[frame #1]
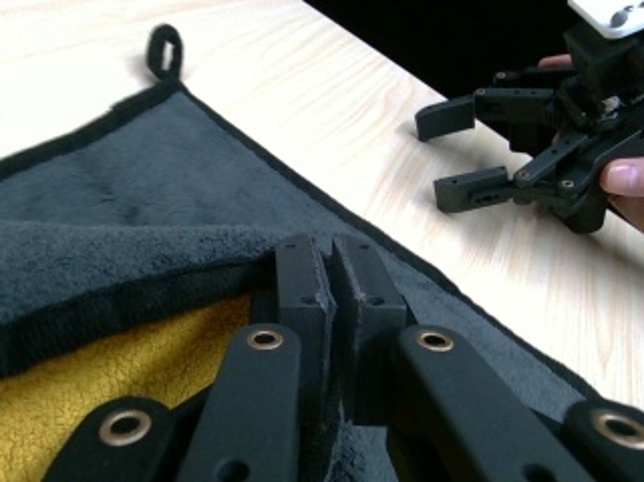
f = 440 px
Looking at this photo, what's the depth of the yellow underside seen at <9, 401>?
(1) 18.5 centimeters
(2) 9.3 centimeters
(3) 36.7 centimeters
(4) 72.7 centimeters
2
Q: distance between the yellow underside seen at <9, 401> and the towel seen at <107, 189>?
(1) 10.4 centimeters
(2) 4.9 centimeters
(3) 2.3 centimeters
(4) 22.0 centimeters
1
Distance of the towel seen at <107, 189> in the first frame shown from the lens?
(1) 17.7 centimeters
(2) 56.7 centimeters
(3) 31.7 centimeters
1
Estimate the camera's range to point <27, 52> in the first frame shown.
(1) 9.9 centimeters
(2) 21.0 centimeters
2
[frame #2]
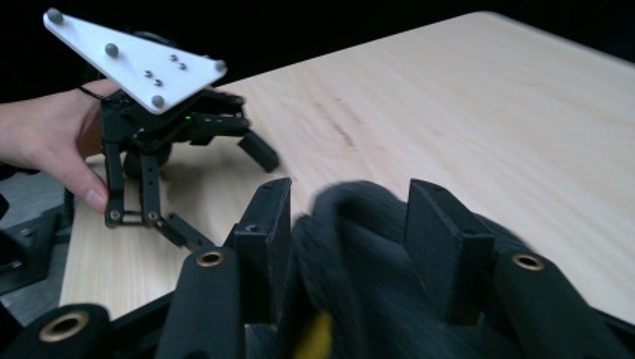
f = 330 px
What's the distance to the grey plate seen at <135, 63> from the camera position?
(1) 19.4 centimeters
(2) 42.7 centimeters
1
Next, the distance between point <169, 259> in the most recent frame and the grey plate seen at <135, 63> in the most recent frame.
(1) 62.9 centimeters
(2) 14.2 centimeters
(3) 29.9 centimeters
2
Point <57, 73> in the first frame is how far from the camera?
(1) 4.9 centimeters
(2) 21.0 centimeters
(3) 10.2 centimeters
2
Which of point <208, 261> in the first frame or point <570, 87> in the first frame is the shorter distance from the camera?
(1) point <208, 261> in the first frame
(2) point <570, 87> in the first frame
1
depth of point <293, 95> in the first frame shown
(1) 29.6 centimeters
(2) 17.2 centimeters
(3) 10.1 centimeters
1
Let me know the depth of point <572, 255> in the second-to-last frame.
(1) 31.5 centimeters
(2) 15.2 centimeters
1
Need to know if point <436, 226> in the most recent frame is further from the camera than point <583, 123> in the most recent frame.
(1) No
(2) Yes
1
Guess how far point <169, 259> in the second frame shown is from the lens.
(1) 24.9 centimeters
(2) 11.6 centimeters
1
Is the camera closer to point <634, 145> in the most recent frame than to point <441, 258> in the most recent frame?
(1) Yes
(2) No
2
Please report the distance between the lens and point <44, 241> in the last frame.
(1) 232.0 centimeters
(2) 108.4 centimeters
2
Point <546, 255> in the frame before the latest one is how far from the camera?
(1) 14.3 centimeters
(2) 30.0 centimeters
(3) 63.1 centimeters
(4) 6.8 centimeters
2
